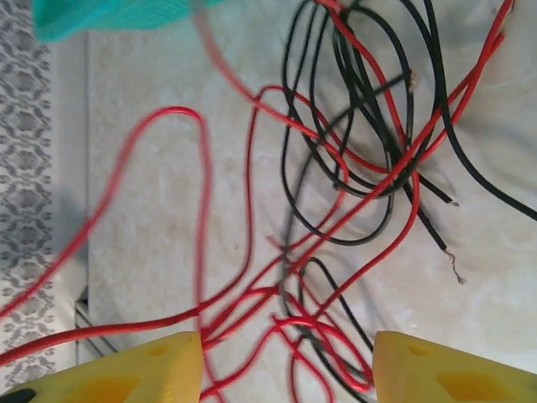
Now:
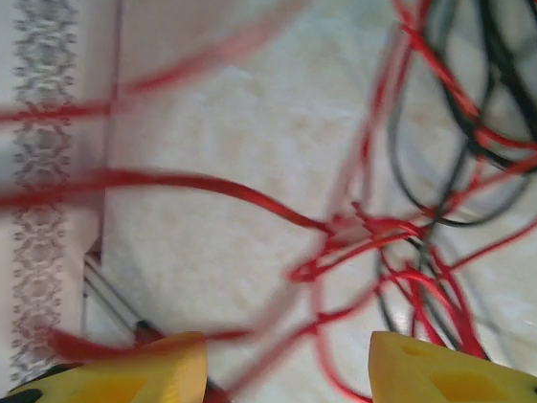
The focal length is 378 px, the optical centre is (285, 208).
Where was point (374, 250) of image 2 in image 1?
[295, 275]
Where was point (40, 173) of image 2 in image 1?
[24, 230]
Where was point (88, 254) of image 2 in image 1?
[78, 302]
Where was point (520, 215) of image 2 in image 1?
[394, 229]
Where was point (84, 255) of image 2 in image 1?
[75, 303]
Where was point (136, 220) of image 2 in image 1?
[113, 266]
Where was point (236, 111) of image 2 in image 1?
[182, 159]
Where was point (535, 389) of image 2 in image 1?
on the gripper
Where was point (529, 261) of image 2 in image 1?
[406, 270]
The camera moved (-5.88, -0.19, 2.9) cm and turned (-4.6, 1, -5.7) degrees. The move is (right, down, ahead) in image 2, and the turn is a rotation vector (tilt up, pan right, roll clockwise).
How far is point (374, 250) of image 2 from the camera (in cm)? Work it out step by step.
Match in image 1: (295, 275)
Lens distortion: small
With the camera's turn undone = (295, 275) rotated by (4.6, -1, 5.7) degrees = (283, 244)
Shift in x = 283 - 374 = -91 px
Pixels from centre = 283 - 285 = -2 px
Depth = (focal length · move right - pixels from centre · move ahead) / shift = (378 · (-5.88) - (-2) · 2.9) / (-91) = (-2222.64 - (-5.8)) / (-91) = -2216.84 / (-91) = 24.4 cm
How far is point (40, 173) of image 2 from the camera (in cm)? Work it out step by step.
Match in image 1: (24, 230)
Lens distortion: small
With the camera's turn undone = (24, 230) rotated by (4.6, -1, 5.7) degrees = (14, 173)
Shift in x = 14 - 40 = -26 px
Pixels from centre = 14 - 285 = -271 px
Depth = (focal length · move right - pixels from centre · move ahead) / shift = (378 · (-5.88) - (-271) · 2.9) / (-26) = (-2222.64 - (-785.9)) / (-26) = -1436.74 / (-26) = 55.3 cm
